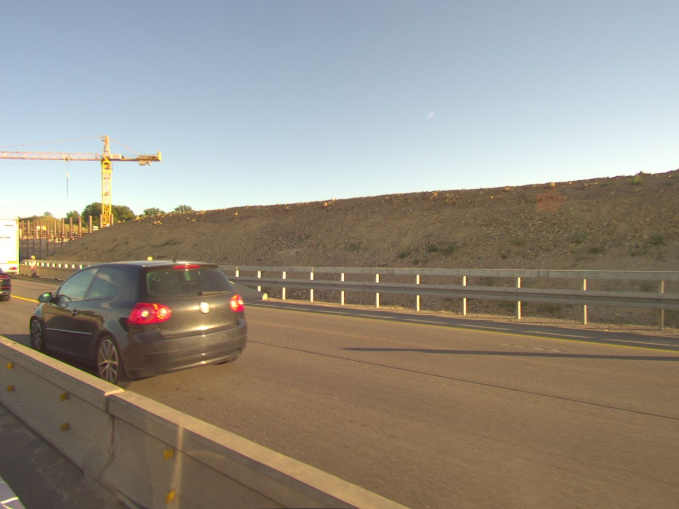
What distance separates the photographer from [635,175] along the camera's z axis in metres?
17.7

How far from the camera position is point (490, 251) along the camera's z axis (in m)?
16.8

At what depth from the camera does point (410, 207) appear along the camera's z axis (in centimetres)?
2299

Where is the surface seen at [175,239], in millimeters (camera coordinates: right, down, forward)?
(-12659, -1137, 31858)

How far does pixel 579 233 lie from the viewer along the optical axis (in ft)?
51.7

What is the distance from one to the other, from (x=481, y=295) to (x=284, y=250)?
14524mm

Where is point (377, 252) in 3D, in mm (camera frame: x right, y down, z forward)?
(1757, -94, 19929)

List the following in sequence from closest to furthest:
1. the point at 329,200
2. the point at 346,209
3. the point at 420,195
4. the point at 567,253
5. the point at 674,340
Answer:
the point at 674,340, the point at 567,253, the point at 420,195, the point at 346,209, the point at 329,200

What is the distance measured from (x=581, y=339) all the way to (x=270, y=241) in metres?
20.1

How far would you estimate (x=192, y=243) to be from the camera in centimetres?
3007

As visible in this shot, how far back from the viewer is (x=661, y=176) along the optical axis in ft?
56.2

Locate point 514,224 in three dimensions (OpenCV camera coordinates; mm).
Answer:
(7114, -1189, 17833)

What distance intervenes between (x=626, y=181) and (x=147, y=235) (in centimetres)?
3297

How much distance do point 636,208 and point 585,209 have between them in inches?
62.5

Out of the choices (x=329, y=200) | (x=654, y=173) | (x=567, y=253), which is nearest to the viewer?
(x=567, y=253)

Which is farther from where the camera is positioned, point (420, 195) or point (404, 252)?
point (420, 195)

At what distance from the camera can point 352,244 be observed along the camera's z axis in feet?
70.8

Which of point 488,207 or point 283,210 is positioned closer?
point 488,207

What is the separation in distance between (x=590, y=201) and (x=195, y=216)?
93.8 feet

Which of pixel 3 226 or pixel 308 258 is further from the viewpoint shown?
pixel 3 226

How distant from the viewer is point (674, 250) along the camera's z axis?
13.5 metres

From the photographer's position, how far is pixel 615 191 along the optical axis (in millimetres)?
17200

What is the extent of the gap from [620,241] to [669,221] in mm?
1691
